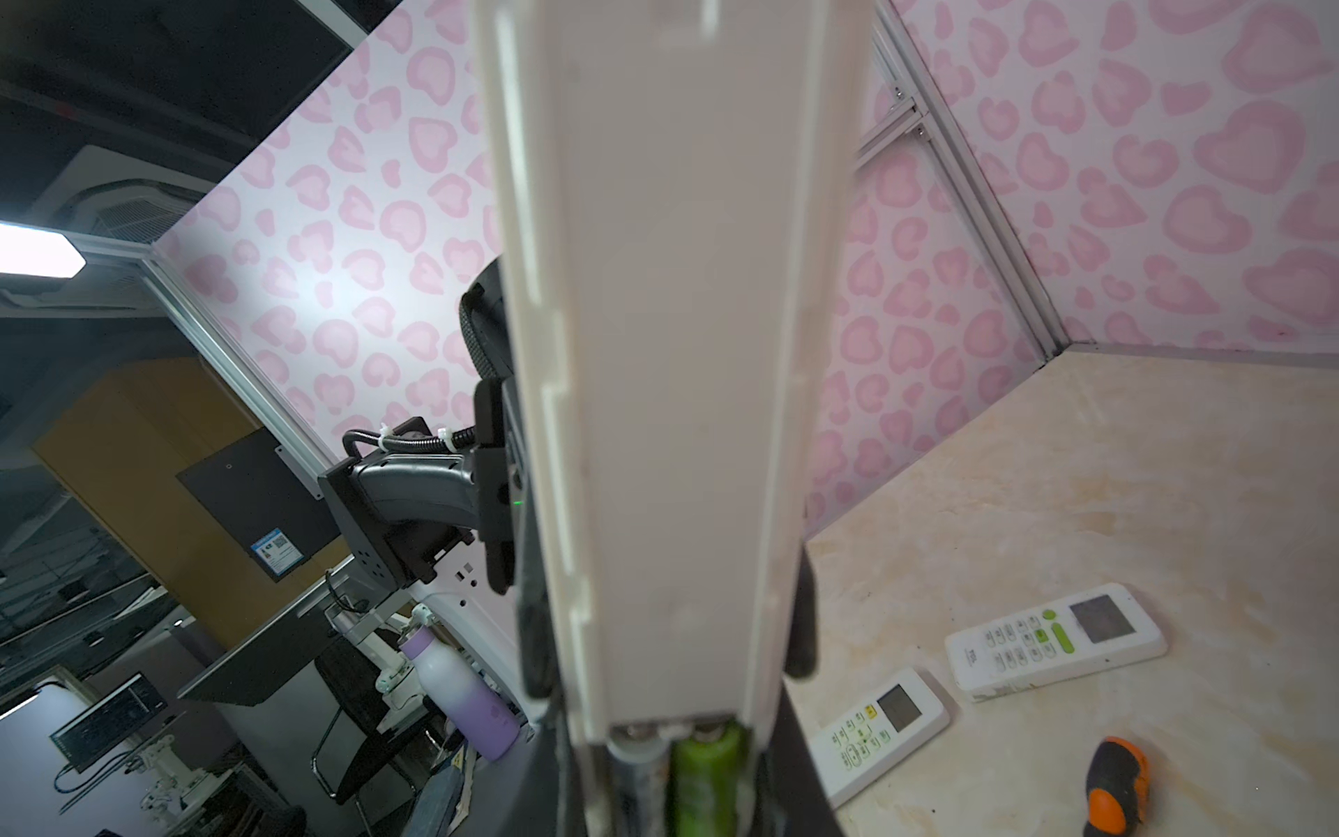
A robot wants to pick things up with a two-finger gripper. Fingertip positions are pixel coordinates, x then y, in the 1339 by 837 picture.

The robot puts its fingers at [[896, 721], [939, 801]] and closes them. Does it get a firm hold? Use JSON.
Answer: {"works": false, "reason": "finger_hits_object"}

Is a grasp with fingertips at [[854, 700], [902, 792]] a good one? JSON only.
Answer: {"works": true}

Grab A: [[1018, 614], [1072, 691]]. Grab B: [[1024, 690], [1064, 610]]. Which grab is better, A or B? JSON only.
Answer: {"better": "A", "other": "too_narrow"}

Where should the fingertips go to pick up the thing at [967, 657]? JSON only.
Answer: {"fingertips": [[1033, 603], [1098, 695]]}

